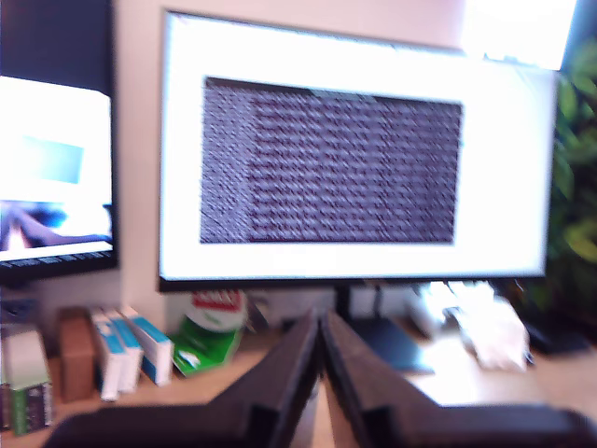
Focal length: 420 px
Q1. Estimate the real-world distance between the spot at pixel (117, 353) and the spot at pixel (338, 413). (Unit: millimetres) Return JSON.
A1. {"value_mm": 440}

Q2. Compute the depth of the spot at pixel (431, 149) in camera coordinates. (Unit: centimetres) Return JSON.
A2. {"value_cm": 57.7}

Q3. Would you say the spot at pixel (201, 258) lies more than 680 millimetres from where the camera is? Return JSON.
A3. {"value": false}

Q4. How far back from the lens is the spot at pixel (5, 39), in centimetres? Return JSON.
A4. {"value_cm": 42.5}

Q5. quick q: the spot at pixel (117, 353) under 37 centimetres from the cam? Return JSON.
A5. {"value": false}

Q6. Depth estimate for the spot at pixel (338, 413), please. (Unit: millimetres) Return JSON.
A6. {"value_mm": 100}

